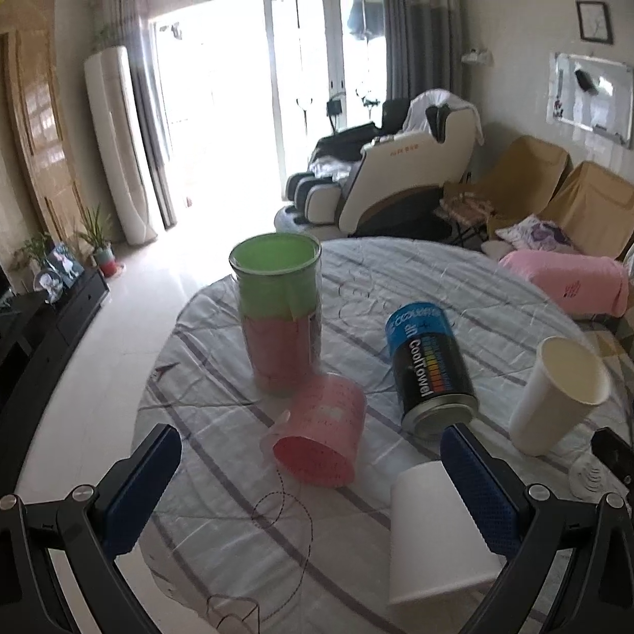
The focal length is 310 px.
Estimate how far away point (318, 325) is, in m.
0.252
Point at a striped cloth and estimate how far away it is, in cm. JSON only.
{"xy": [283, 564], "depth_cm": 17.2}
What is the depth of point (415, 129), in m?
1.688
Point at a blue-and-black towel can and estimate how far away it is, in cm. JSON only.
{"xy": [432, 380], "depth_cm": 21.6}
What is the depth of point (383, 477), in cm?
21.9
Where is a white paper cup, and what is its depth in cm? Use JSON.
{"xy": [569, 382], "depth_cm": 18.5}
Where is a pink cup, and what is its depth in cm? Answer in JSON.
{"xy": [316, 447], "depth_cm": 18.6}
